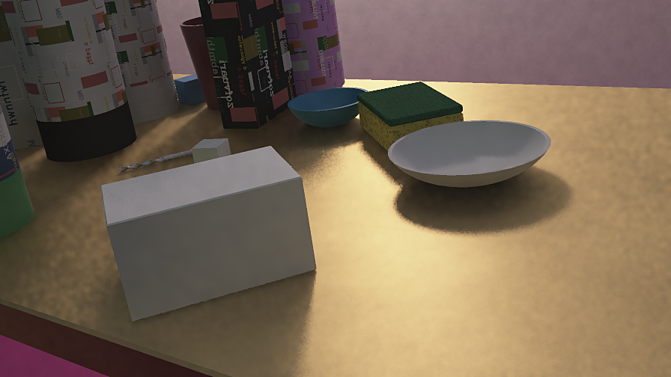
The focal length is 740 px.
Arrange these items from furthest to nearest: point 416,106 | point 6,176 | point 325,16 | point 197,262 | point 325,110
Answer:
point 325,16, point 325,110, point 416,106, point 6,176, point 197,262

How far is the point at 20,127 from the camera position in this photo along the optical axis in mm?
758

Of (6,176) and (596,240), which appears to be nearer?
(596,240)

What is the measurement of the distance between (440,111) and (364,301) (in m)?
0.241

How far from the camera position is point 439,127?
22.99 inches

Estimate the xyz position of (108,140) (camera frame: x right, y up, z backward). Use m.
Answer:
(-0.216, 0.046, -0.703)

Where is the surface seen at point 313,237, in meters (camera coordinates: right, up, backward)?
(-0.014, -0.031, -0.475)

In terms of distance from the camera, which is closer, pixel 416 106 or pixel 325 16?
pixel 416 106

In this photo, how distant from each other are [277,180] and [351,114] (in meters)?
0.281

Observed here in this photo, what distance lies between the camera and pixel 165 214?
0.391 m

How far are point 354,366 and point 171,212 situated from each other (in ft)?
0.423

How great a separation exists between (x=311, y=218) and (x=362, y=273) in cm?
9.3

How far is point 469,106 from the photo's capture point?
0.695 meters

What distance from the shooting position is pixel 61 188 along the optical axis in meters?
0.631

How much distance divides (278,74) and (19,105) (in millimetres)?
264

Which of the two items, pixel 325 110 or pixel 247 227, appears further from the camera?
pixel 325 110

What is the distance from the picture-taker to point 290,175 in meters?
0.415

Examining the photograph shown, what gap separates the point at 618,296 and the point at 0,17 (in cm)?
62.5

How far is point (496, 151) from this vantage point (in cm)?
56.1

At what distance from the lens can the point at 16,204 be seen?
0.554 metres

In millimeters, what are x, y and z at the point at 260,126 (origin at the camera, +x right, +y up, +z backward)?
(-74, 60, -723)

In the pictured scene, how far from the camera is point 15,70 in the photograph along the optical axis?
738mm

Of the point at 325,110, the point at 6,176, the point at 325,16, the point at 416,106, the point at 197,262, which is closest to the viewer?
the point at 197,262
